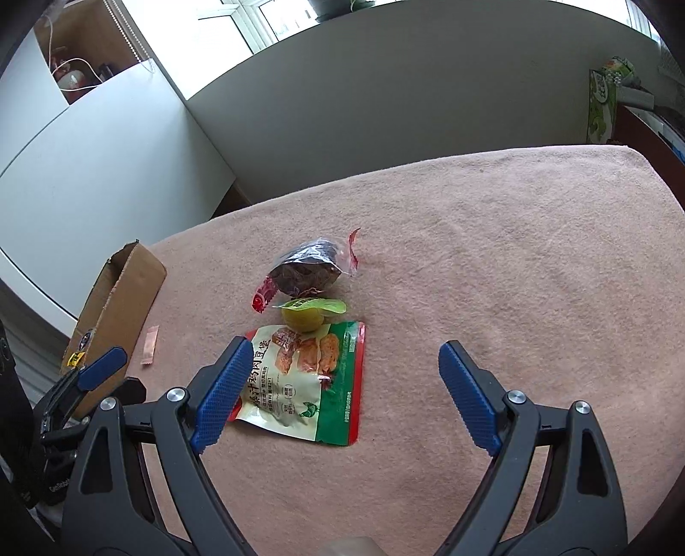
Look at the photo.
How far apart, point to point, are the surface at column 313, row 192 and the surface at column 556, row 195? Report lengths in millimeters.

About 228 millimetres.

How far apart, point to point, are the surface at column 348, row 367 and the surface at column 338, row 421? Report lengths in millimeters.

About 31 millimetres.

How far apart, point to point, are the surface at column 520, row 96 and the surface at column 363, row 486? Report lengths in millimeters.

About 756 millimetres.

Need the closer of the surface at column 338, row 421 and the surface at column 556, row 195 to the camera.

The surface at column 338, row 421, I think.

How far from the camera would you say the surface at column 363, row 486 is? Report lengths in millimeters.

The surface at column 363, row 486 sits about 99 millimetres away.

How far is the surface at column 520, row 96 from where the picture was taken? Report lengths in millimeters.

I'd estimate 428 millimetres.

